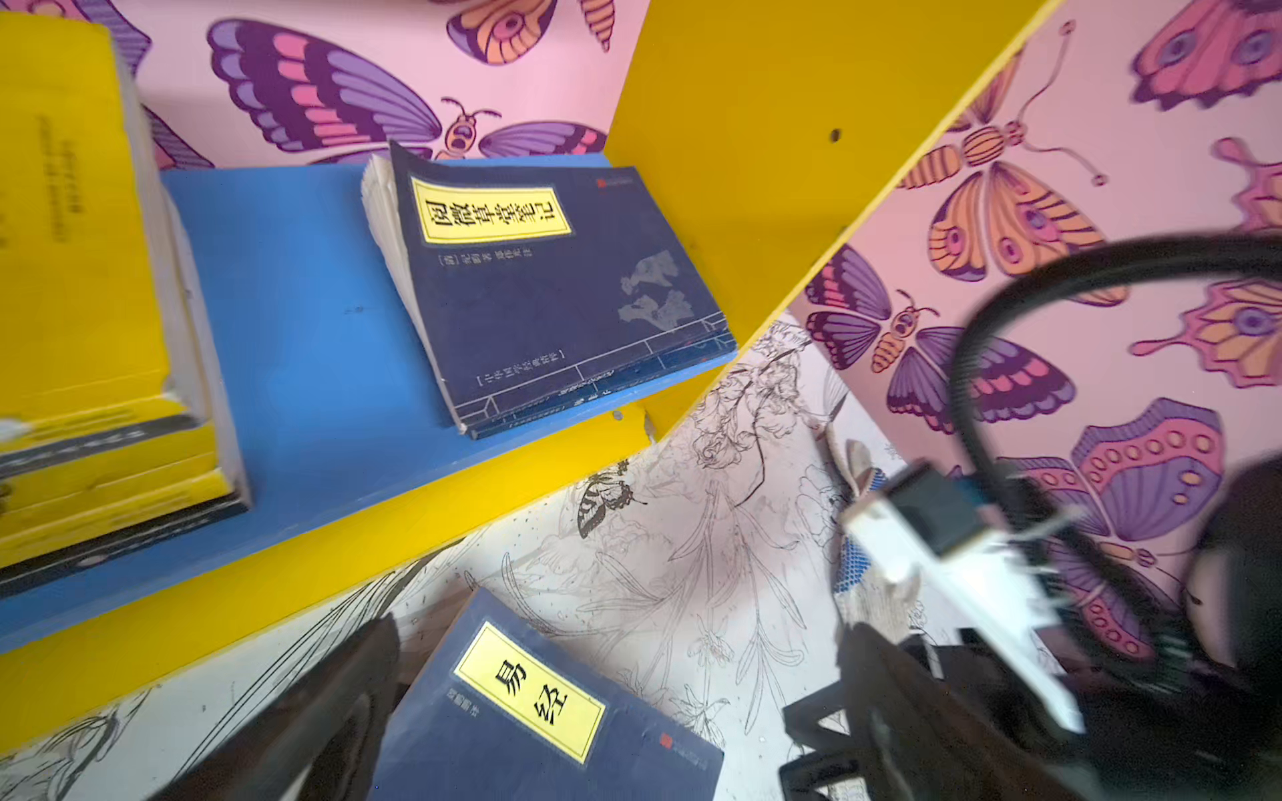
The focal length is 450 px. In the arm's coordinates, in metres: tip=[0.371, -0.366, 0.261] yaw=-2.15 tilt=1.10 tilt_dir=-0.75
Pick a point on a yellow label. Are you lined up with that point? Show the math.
Yellow label: at (505, 674)
Spot straight below the gripper: (488, 701)
Gap right in the picture ~ 0.008 m
Gap up in the picture ~ 0.014 m
Picture right, in the arm's axes = (cos(yaw), sin(yaw)) = (cos(-2.15), sin(-2.15)) = (-0.547, -0.837)
Picture up, in the arm's axes = (-sin(yaw), cos(yaw)) = (0.837, -0.547)
Move = gap right * picture right + gap up * picture up = 0.008 * (-0.547, -0.837) + 0.014 * (0.837, -0.547) = (0.007, -0.014) m
New position = tip + move = (0.371, -0.366) + (0.007, -0.014) = (0.378, -0.380) m
Distance to move = sqrt(0.007**2 + (-0.014)**2) = 0.016 m
Lined up (within 0.02 m)? 0.016 < 0.02, so yes
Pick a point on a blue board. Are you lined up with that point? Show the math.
Blue board: at (349, 435)
Spot straight below the gripper: (488, 701)
Gap right in the picture ~ -0.088 m
Gap up in the picture ~ 0.091 m
Picture right, in the arm's axes = (cos(yaw), sin(yaw)) = (cos(-2.15), sin(-2.15)) = (-0.547, -0.837)
Picture up, in the arm's axes = (-sin(yaw), cos(yaw)) = (0.837, -0.547)
Move = gap right * picture right + gap up * picture up = -0.088 * (-0.547, -0.837) + 0.091 * (0.837, -0.547) = (0.124, 0.024) m
New position = tip + move = (0.371, -0.366) + (0.124, 0.024) = (0.495, -0.342) m
Distance to move = sqrt(0.124**2 + 0.024**2) = 0.126 m
Lined up (within 0.02 m)? 0.126 >= 0.02, so no
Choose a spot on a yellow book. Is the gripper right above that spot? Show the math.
Yellow book: at (87, 374)
Spot straight below the gripper: (488, 701)
Gap right in the picture ~ -0.136 m
Gap up in the picture ~ 0.062 m
Picture right, in the arm's axes = (cos(yaw), sin(yaw)) = (cos(-2.15), sin(-2.15)) = (-0.547, -0.837)
Picture up, in the arm's axes = (-sin(yaw), cos(yaw)) = (0.837, -0.547)
Move = gap right * picture right + gap up * picture up = -0.136 * (-0.547, -0.837) + 0.062 * (0.837, -0.547) = (0.126, 0.080) m
New position = tip + move = (0.371, -0.366) + (0.126, 0.080) = (0.497, -0.286) m
Distance to move = sqrt(0.126**2 + 0.080**2) = 0.149 m
Lined up (within 0.02 m)? 0.149 >= 0.02, so no
